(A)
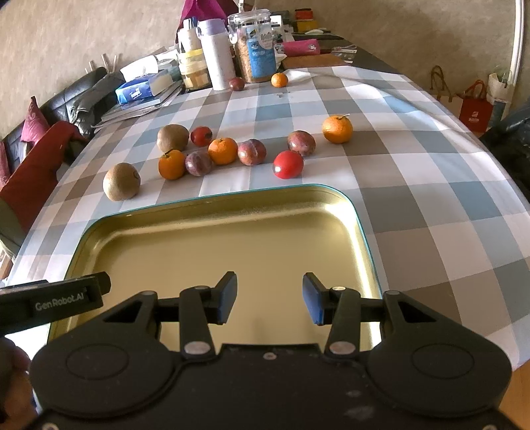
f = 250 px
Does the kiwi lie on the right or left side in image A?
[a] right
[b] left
b
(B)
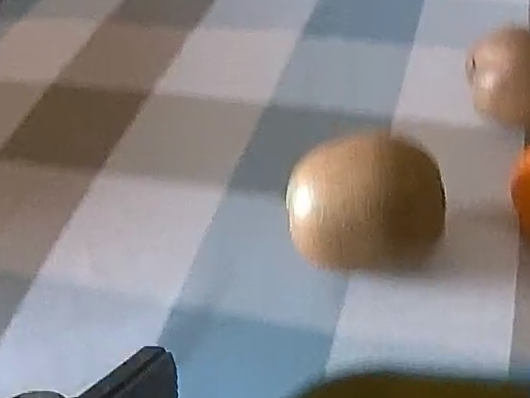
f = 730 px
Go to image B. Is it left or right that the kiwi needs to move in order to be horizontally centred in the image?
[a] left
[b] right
a
